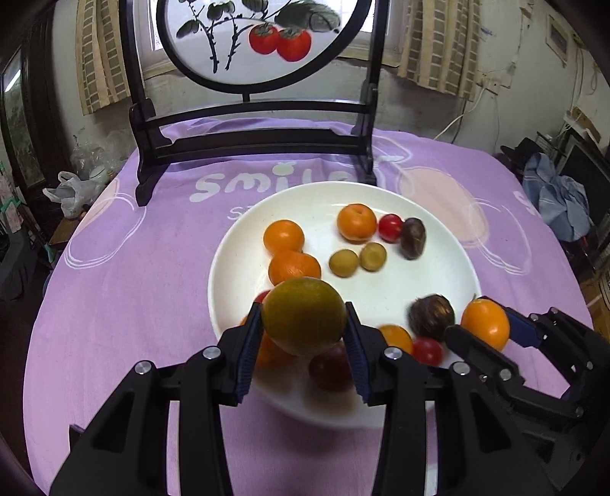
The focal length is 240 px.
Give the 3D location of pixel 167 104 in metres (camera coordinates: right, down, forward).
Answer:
(-0.571, -0.625, 0.730)

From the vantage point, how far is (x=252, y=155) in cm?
35.2

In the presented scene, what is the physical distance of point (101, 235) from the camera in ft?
0.79

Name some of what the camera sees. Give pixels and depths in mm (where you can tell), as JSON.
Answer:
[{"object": "greenish-yellow orange", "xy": [303, 321], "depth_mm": 95}, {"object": "white plate", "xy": [457, 267], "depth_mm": 210}, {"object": "round painted screen", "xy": [259, 42]}]

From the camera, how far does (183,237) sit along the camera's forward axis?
0.25 meters

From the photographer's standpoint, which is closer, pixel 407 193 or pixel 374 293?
pixel 374 293

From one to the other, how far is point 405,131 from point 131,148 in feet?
4.20

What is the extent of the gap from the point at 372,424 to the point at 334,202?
23.1 cm

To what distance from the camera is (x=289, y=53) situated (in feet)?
0.66

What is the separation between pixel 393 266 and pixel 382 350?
0.553 feet

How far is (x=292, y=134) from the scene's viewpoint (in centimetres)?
31.4

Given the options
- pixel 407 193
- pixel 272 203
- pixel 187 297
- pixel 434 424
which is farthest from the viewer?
pixel 407 193

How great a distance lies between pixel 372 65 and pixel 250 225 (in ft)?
0.84

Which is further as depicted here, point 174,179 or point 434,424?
point 174,179

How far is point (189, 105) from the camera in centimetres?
75.9

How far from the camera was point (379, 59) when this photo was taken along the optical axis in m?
0.21

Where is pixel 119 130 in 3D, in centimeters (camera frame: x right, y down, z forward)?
(-86.1, -57.2, 74.3)

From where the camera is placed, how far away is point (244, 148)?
1.048 feet
